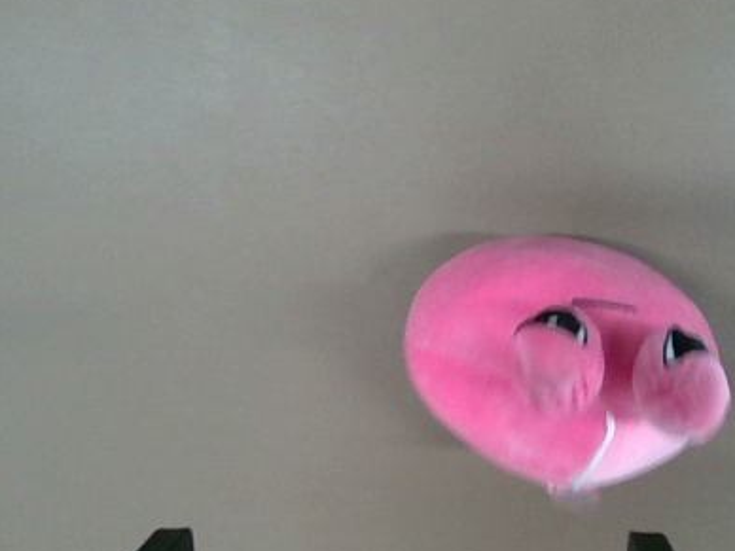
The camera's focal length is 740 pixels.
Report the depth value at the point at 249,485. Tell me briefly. Approximately 550 millimeters.
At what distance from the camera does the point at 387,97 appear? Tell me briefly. Around 487 millimeters.
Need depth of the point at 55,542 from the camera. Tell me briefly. About 574 millimeters from the camera.
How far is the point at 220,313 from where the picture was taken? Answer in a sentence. I'd say 527 millimeters.
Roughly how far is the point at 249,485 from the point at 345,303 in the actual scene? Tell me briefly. approx 157 millimeters
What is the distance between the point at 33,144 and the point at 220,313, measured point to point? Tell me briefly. Estimated: 164 millimeters.
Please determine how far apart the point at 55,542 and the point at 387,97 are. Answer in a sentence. I'd say 411 millimeters.
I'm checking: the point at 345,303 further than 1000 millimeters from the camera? Nope
